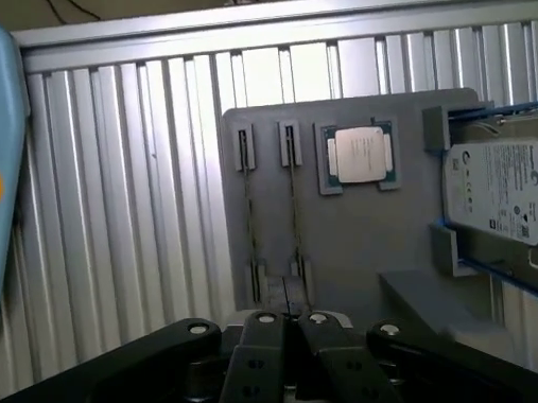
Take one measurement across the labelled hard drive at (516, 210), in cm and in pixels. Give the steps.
True size ≈ 9.9 cm
Edges: (516, 115), (516, 280)
Apparent size = 280 - 115 = 165 px
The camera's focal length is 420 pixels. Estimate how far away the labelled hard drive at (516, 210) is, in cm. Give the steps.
Depth = focal length * true size / apparent size = 420 * 9.9 / 165 = 25.2 cm
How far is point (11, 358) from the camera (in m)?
0.360
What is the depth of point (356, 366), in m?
0.086
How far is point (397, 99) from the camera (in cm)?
33.8
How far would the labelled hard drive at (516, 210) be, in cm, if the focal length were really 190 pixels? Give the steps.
Depth = focal length * true size / apparent size = 190 * 9.9 / 165 = 11.4 cm
